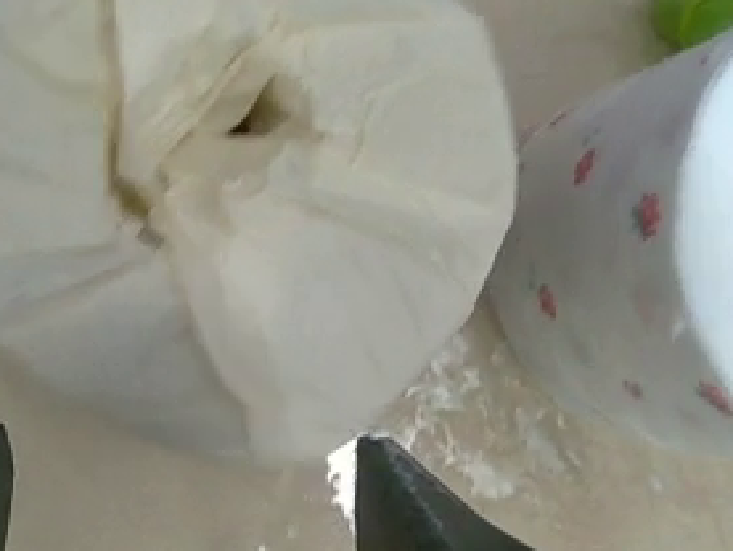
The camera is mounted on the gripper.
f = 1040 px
### Work out which of the spot at pixel (562,504) and the spot at pixel (242,374) is closer to the camera.
spot at pixel (242,374)

### Work out which of the spot at pixel (395,215) and the spot at pixel (43,411) is closer to the camera.
spot at pixel (395,215)

### Work out which of the spot at pixel (337,321) and the spot at pixel (620,364) is closer to the camera.
spot at pixel (337,321)

### Tell me the distance from the camera to the spot at pixel (549,46). Give it in mm.
322

### Estimate the distance that separates the spot at pixel (242,374) and the spot at pixel (43,411). Give it in mm.
128

### What's the as-the-crow-flies distance from the spot at pixel (620,364) to the spot at pixel (395,215) (mm)?
83

